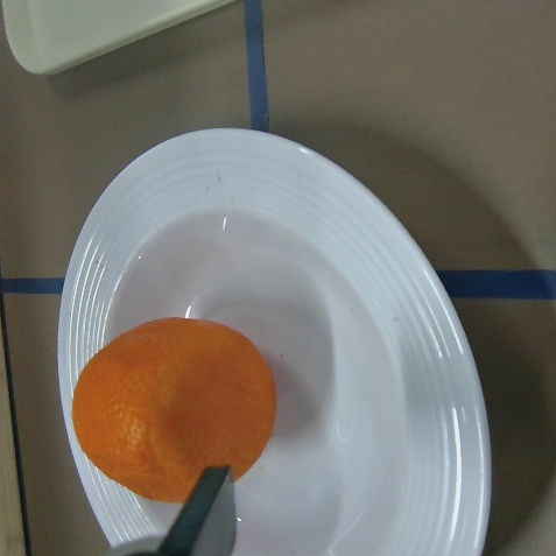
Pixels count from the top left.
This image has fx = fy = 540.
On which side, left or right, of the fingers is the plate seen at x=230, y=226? left
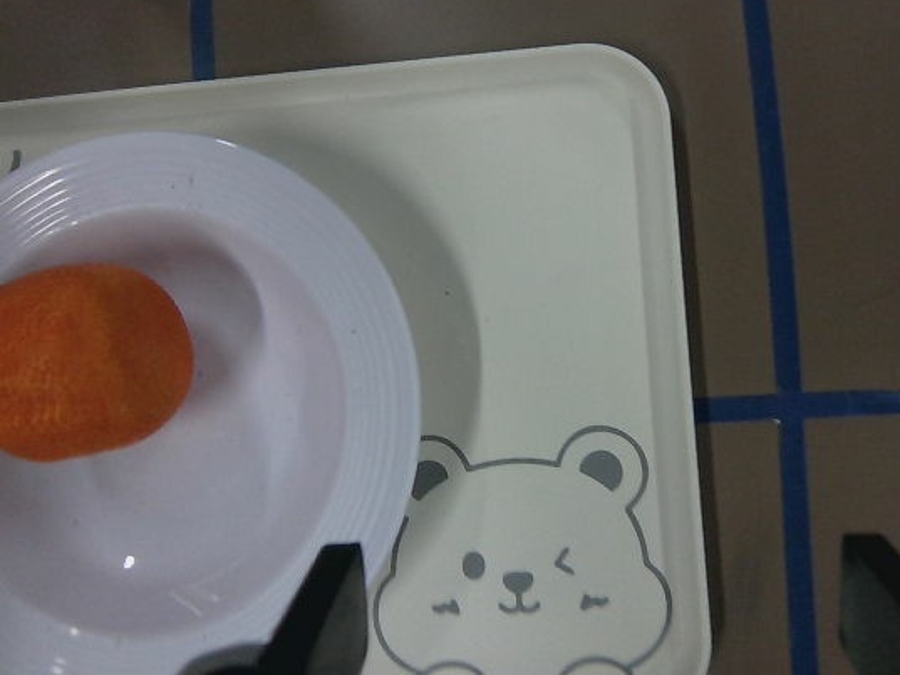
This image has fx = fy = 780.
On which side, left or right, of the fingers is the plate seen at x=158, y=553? left
